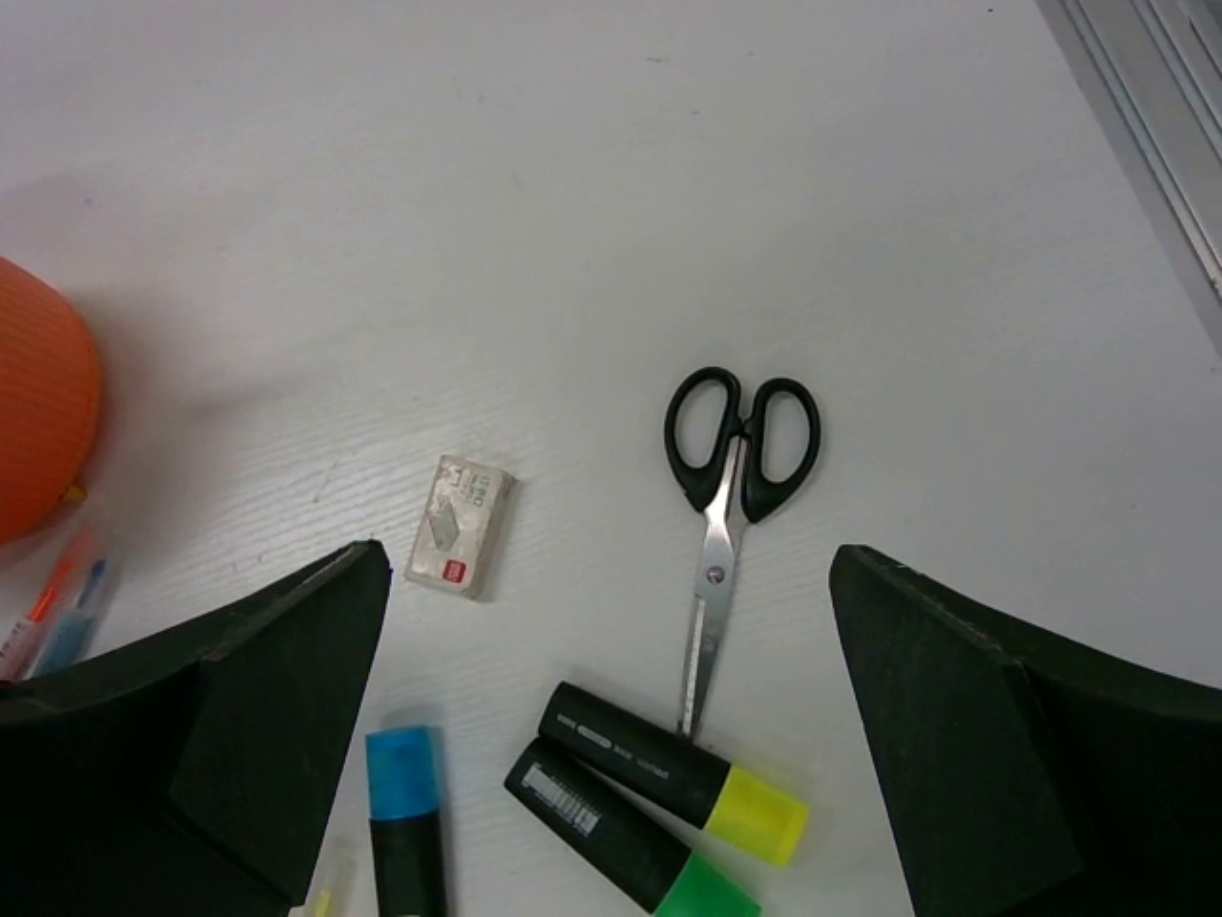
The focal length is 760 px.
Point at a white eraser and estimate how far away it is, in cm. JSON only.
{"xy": [468, 497], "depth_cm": 31.4}
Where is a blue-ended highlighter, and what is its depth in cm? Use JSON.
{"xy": [405, 797], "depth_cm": 29.0}
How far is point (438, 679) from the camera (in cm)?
31.3
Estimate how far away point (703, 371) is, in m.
0.32
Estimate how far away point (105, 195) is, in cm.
39.0
